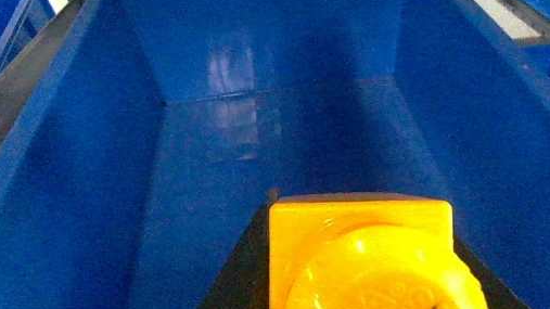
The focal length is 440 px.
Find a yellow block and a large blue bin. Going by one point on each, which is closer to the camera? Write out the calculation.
Yellow block: pixel (380, 298), depth ~ 6.1 cm
Large blue bin: pixel (271, 126), depth ~ 54.0 cm
Comparison: 6.1 < 54.0
Answer: yellow block
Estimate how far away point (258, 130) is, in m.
0.537
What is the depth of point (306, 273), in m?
0.066
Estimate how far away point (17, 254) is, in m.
0.248
